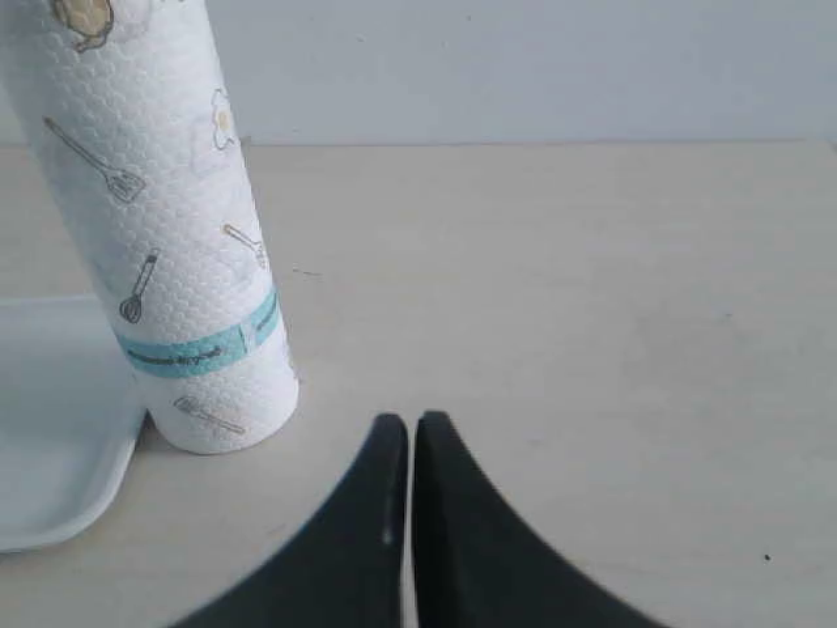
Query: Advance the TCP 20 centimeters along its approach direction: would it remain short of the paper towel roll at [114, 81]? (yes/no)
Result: no
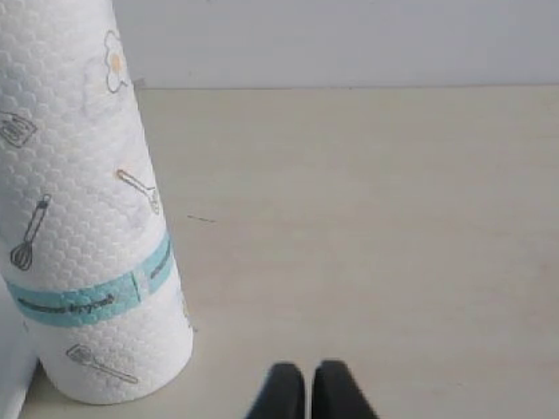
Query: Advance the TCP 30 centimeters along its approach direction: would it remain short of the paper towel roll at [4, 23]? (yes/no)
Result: no
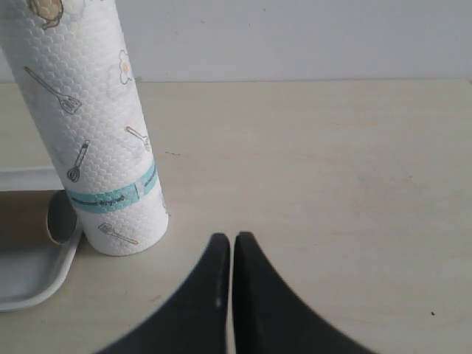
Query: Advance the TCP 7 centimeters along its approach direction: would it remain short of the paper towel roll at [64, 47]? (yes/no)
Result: yes
